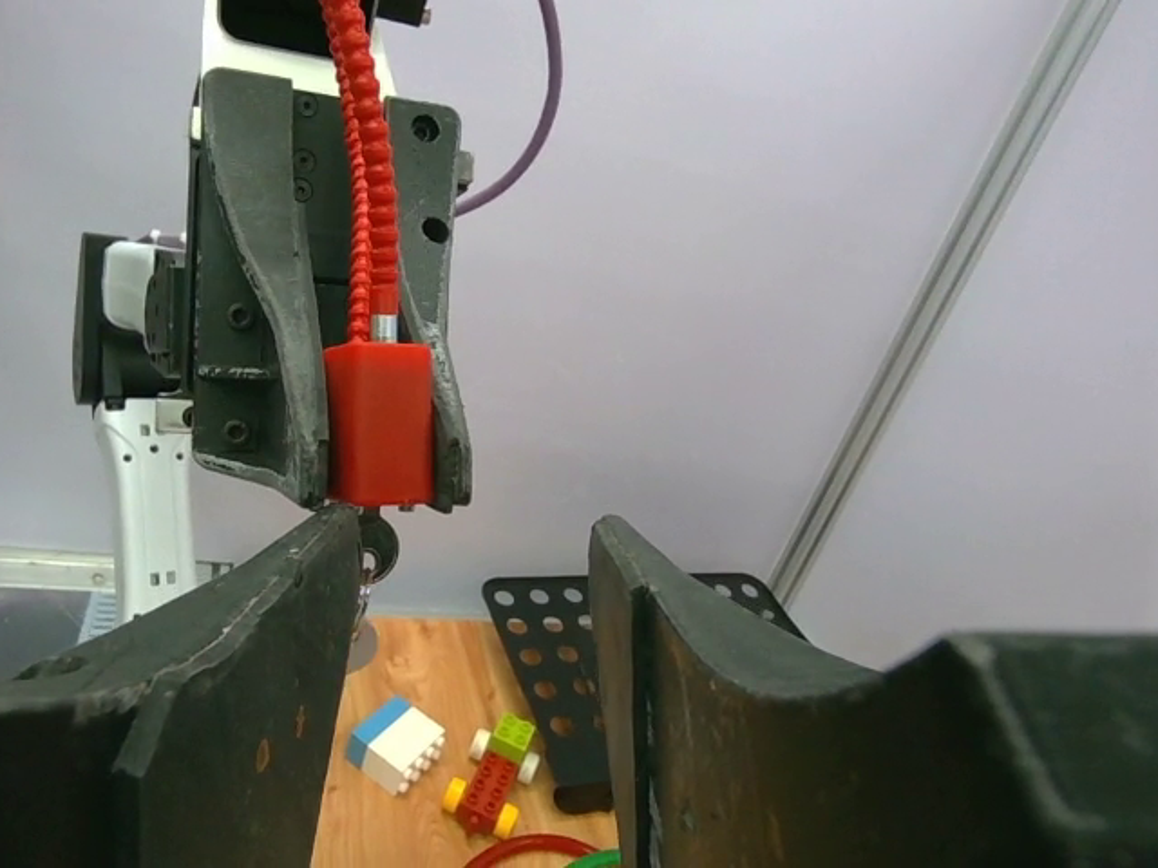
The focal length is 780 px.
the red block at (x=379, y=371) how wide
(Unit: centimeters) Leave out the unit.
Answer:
1.9
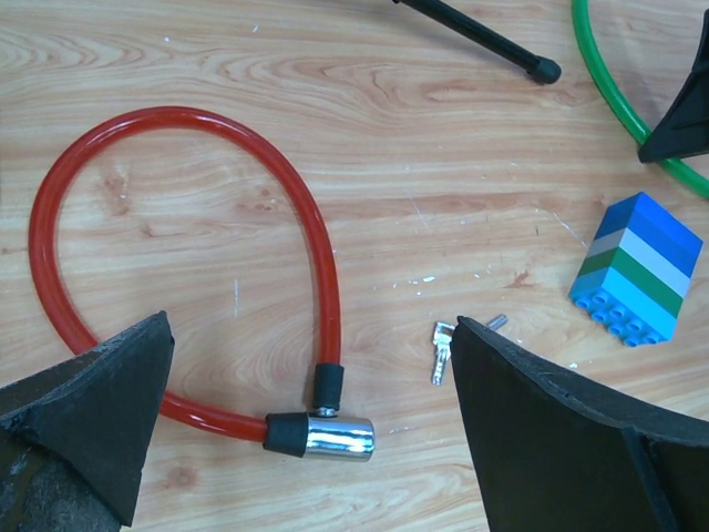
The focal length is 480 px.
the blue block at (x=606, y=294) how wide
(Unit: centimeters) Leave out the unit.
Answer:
3.5
